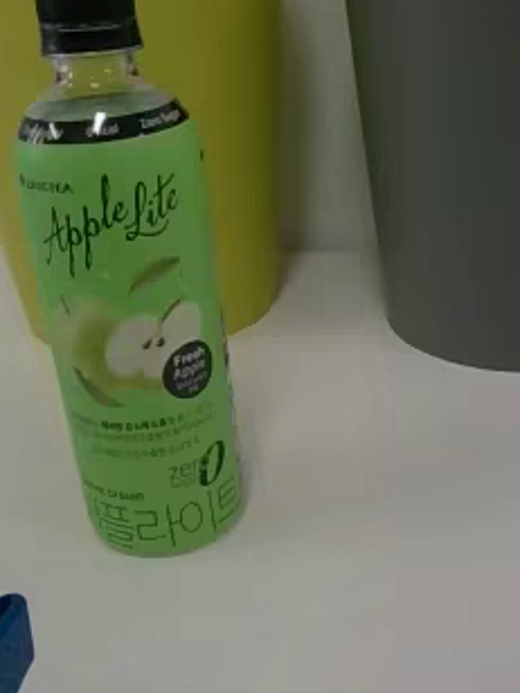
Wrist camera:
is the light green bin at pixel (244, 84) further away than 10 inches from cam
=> yes
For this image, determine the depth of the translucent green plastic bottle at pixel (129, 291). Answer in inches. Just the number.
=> 11.7
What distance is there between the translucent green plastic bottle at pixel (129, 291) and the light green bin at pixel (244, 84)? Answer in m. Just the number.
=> 0.211
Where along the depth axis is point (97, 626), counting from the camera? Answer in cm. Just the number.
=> 32.1
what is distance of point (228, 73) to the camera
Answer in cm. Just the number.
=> 45.6
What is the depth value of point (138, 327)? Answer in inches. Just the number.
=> 11.9
